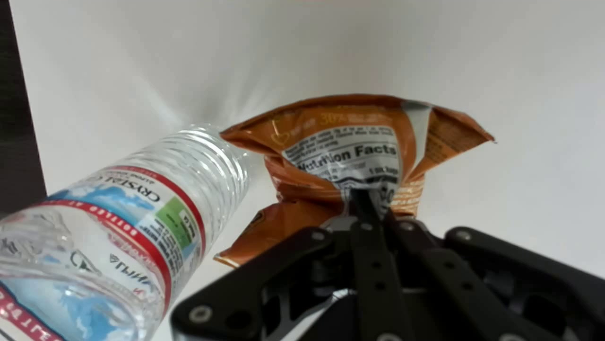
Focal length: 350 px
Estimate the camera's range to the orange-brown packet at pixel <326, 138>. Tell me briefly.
It's about 146 mm away.
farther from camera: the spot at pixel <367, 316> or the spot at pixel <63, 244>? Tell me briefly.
The more distant is the spot at pixel <63, 244>.
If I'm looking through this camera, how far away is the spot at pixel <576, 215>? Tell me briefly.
237 mm or so.
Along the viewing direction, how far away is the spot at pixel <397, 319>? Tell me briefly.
Roughly 75 mm from the viewpoint.
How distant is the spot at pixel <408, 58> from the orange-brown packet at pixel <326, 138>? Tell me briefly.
Just about 103 mm.
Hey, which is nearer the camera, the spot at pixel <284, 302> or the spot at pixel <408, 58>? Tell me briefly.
That would be the spot at pixel <284, 302>.
